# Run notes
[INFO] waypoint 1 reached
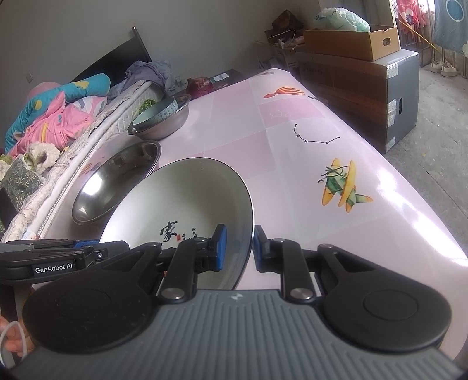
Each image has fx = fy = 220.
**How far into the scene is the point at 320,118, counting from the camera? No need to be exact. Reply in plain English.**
Somewhere near 31 centimetres.

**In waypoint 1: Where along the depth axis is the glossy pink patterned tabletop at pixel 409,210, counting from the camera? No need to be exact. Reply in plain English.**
Close to 15 centimetres.

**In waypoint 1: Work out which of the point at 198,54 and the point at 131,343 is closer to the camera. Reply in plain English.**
The point at 131,343 is nearer.

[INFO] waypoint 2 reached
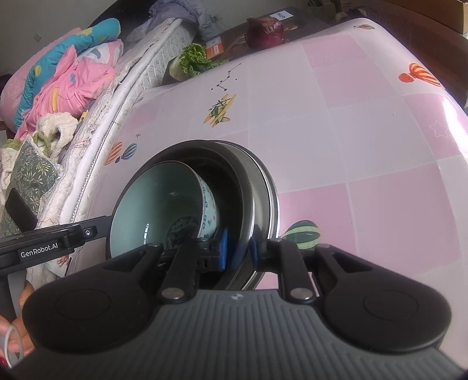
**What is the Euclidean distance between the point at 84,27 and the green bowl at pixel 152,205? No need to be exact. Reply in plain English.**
218 centimetres

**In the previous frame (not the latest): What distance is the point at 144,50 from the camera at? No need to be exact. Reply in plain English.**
Close to 160 centimetres.

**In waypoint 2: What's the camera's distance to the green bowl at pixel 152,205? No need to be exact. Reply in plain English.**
I'd say 20 centimetres.

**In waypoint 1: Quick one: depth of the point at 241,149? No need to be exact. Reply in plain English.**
31 centimetres from the camera.

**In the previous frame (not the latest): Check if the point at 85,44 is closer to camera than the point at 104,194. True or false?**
False

